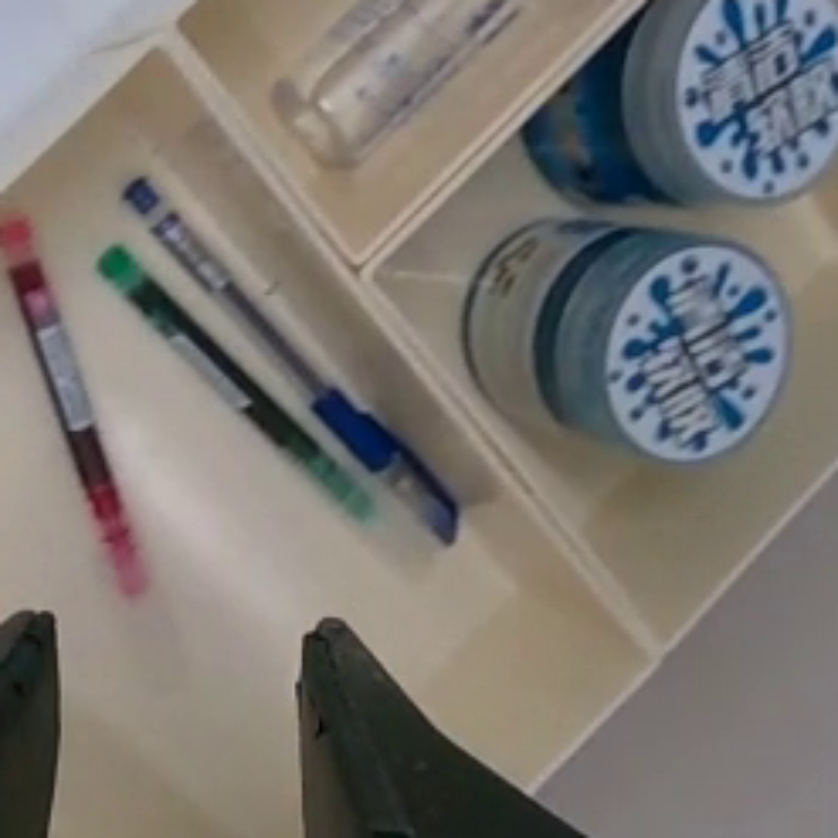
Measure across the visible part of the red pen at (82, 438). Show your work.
Physical size ≈ 11.3 cm
Endpoints: (9, 219), (135, 596)
Size in the image = sqrt((135 - 9)^2 + (596 - 219)^2) = 397 px
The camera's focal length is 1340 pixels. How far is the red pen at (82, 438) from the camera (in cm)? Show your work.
Distance from the camera = focal length * physical size / size in the image = 1340 * 11.3 / 397 = 38.1 cm
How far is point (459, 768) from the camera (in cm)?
10.0
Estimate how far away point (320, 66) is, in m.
0.359
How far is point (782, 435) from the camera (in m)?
0.401
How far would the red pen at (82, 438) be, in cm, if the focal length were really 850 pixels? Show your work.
Distance from the camera = focal length * physical size / size in the image = 850 * 11.3 / 397 = 24.2 cm
